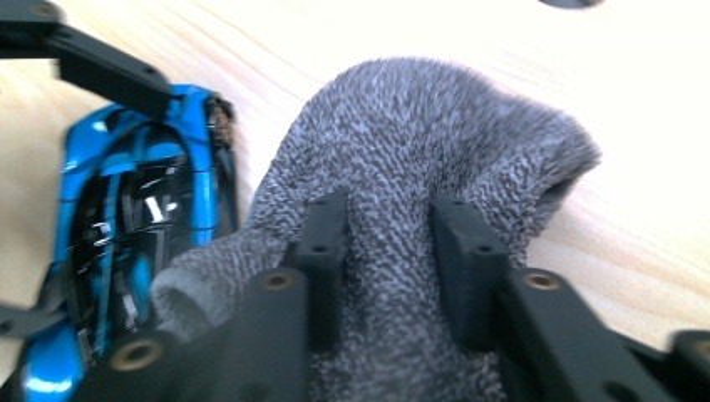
How much distance lies between the spot at (595, 30) and the spot at (675, 47), point to point? (Unit: millimeters)
Answer: 39 mm
How far back from the lens is the spot at (508, 225)? (Unit: millimeters)
Answer: 89 mm
how far away is the spot at (109, 156) from the camera in this shot
(Unit: millimeters)
Answer: 148 mm
depth of the spot at (461, 293)
(Unit: millimeters)
Answer: 71 mm
What's the z-distance of the spot at (595, 30) from the camera? (Unit: millimeters)
Answer: 196 mm
Give an estimate of the distance between the spot at (461, 293) and the spot at (508, 225). (Unit: millimeters)
Answer: 28 mm
